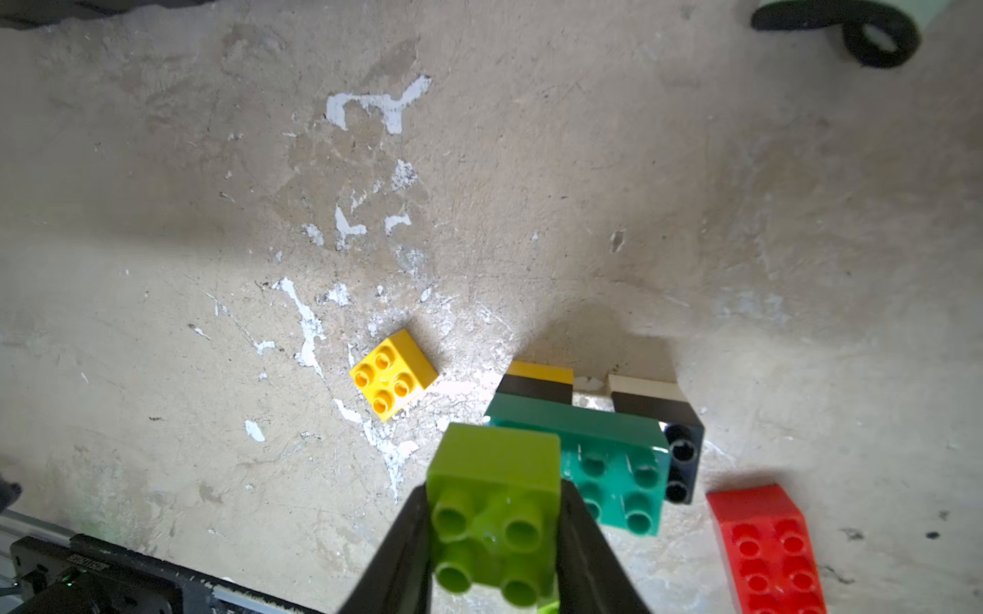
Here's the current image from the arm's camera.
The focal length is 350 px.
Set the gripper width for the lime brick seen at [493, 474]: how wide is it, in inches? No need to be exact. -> 1 inch
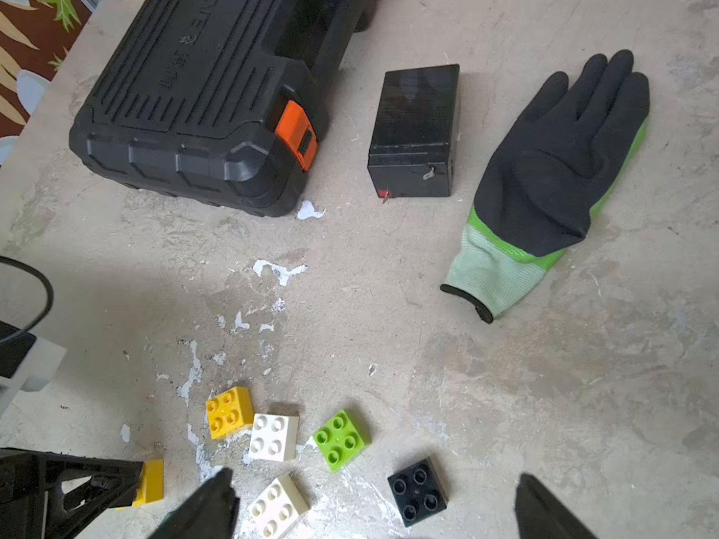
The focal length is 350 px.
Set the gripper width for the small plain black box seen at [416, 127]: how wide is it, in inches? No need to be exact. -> 3 inches
